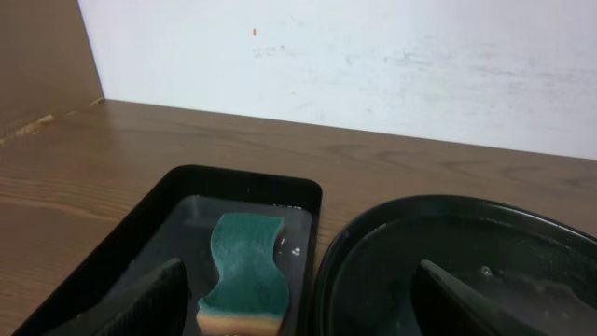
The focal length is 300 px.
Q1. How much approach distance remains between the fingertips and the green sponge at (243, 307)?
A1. 9.2 cm in the pointing direction.

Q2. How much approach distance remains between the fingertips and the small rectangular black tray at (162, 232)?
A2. 19.9 cm in the pointing direction.

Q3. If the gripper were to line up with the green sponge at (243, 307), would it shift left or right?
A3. Hmm, left.

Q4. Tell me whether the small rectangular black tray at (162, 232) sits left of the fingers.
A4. Yes.

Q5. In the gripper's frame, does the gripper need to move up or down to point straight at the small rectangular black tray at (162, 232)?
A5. You'd move down.

